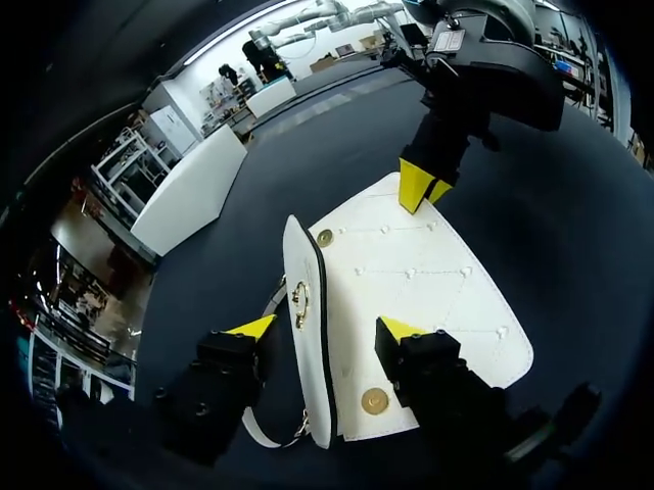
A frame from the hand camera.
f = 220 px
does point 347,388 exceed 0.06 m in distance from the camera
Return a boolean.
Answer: True
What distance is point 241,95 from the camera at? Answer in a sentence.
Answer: It's roughly 4.022 m from the lens.
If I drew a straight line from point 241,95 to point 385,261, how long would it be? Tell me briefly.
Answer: roughly 5.667 m
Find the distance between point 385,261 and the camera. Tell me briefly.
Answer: Depth: 0.162 m.
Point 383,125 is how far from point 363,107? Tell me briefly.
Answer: Close to 0.180 m.
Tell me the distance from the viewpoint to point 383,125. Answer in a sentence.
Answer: Its depth is about 0.411 m.
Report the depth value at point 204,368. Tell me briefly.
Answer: Close to 0.064 m.
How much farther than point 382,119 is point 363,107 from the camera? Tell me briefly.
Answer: About 0.100 m.
